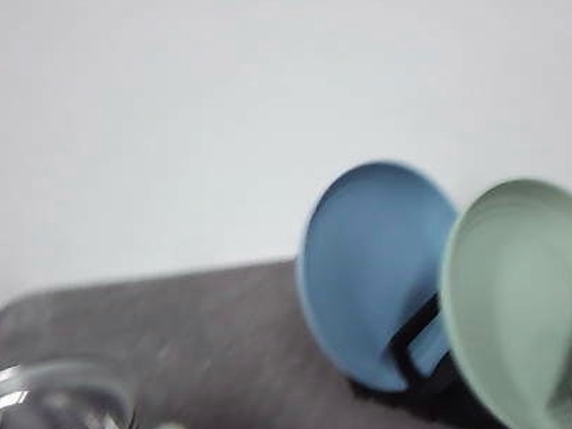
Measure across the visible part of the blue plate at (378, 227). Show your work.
True size ≈ 18.5 cm
Opposite edges: (337, 365), (401, 166)
Size in the image = √((401 - 337)² + (365 - 166)²) = 209 px
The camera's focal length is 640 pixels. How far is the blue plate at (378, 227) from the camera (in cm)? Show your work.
Distance from the camera = focal length × true size / size in the image = 640 × 18.5 / 209 = 56.7 cm
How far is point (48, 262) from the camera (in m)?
1.063
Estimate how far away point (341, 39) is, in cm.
71.5
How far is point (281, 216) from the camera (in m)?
0.878
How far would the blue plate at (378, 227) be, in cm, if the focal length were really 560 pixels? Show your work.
Distance from the camera = focal length × true size / size in the image = 560 × 18.5 / 209 = 49.6 cm
